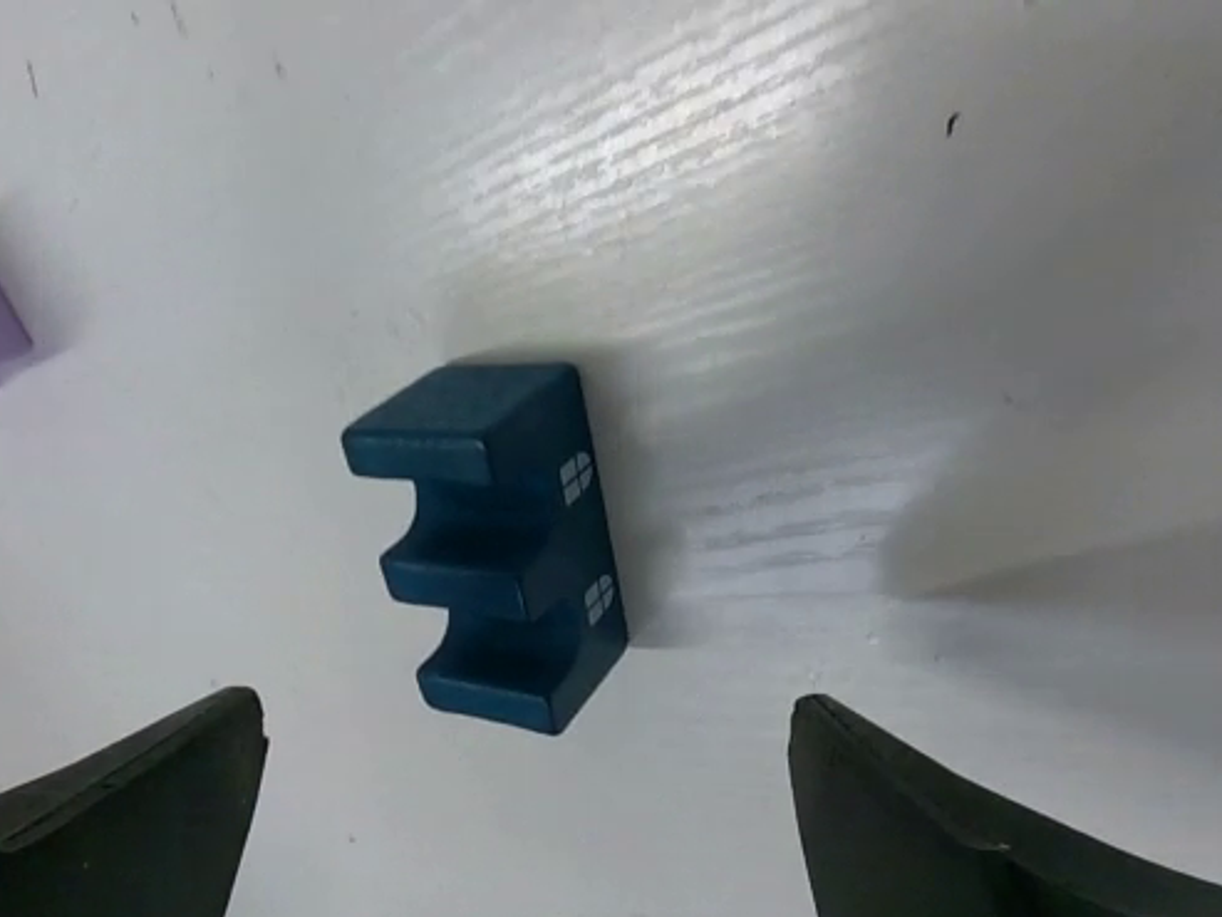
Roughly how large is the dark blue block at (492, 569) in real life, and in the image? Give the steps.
Real size ≈ 6.4 cm
Edge pixels: (453, 368), (524, 728)
Size in pixels = √((524 − 453)² + (728 − 368)²) = 367 px
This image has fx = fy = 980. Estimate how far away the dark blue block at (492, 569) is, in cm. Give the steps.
Depth = focal length × real size / size in pixels = 980 × 6.4 / 367 = 17.1 cm
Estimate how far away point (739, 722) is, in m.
0.19
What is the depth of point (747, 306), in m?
0.14
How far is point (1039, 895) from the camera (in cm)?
7.3
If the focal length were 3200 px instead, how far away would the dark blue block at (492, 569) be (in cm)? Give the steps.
Depth = focal length × real size / size in pixels = 3200 × 6.4 / 367 = 55.8 cm
